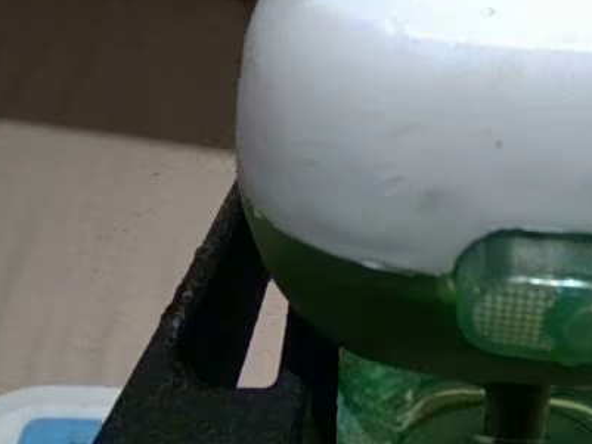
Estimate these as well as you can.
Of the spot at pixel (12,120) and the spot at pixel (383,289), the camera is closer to the spot at pixel (383,289).
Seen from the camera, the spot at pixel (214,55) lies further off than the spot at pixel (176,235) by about 4.5 centimeters.
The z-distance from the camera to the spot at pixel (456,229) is 6.2 centimeters.
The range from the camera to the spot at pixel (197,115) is 29.3 centimeters.
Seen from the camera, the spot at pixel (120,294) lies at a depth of 25.1 centimeters.
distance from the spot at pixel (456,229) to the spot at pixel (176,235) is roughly 20.5 centimeters
